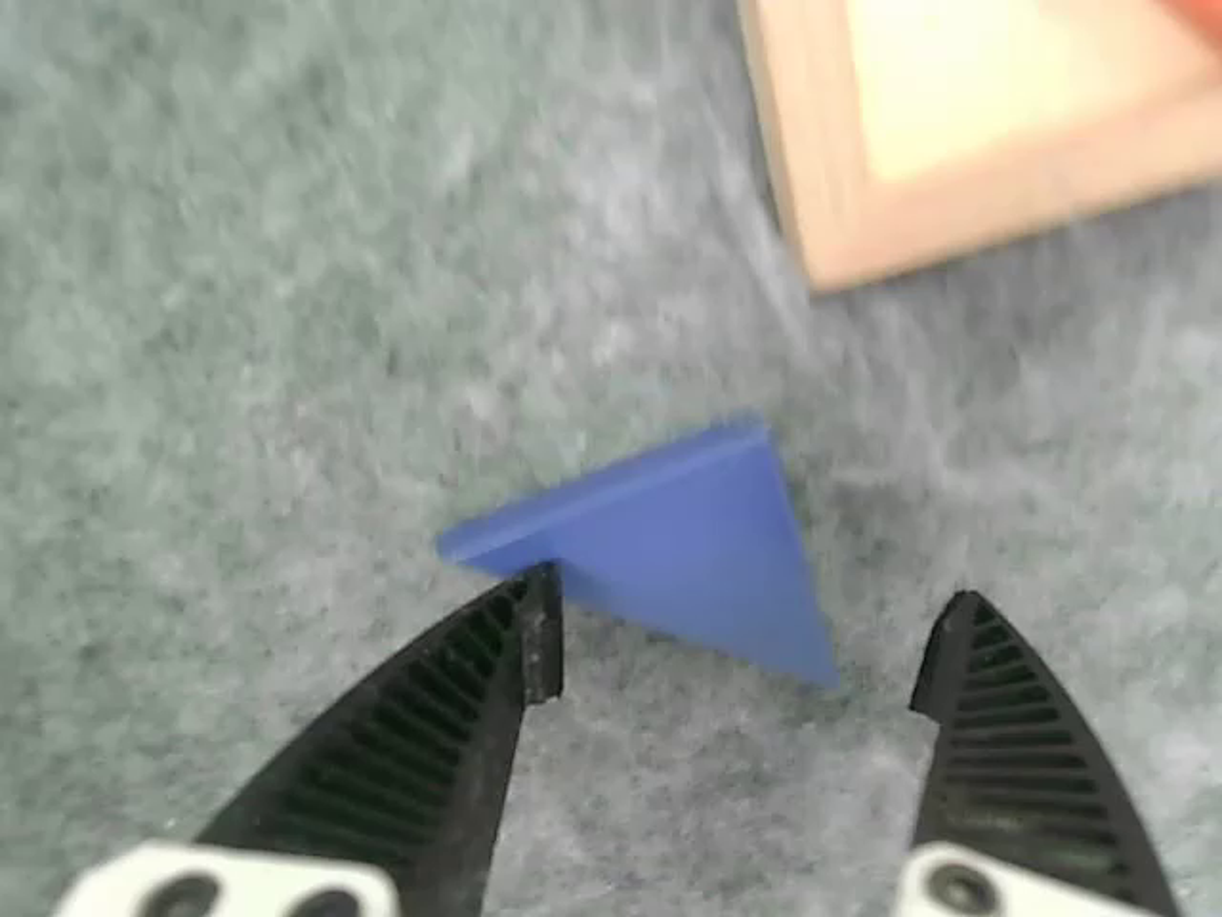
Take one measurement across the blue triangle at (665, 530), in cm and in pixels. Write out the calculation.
Physical span: about 3.0 cm
Edges: (635, 621), (698, 435)
Apparent span = sqrt((698 - 635)^2 + (621 - 435)^2) = 196 px
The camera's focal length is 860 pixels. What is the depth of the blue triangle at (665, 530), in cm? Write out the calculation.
Distance from the camera = focal length * physical span / apparent span = 860 * 3.0 / 196 = 13.2 cm
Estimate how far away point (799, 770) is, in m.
0.154
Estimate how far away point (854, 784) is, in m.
0.157
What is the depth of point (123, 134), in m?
0.100
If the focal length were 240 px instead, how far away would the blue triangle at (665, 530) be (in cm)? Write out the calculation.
Distance from the camera = focal length * physical span / apparent span = 240 * 3.0 / 196 = 3.7 cm
